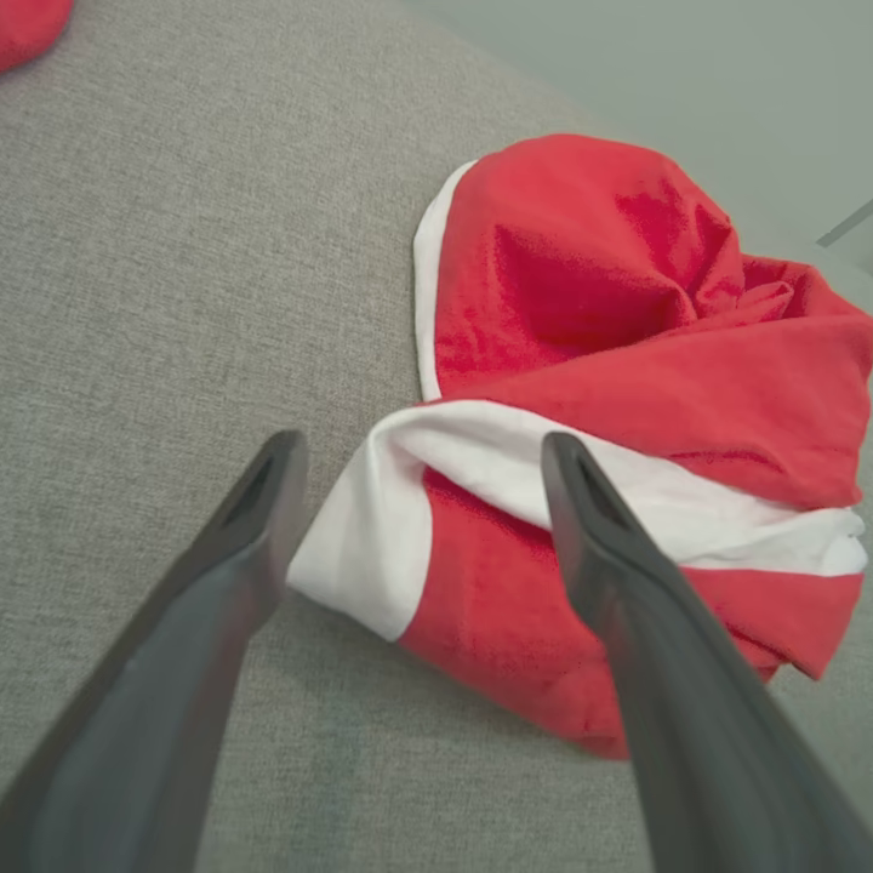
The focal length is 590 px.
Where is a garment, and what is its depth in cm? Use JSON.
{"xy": [633, 399], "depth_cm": 15.4}
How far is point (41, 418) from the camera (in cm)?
14.1
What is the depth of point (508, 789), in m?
0.167
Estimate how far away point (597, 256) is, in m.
0.190
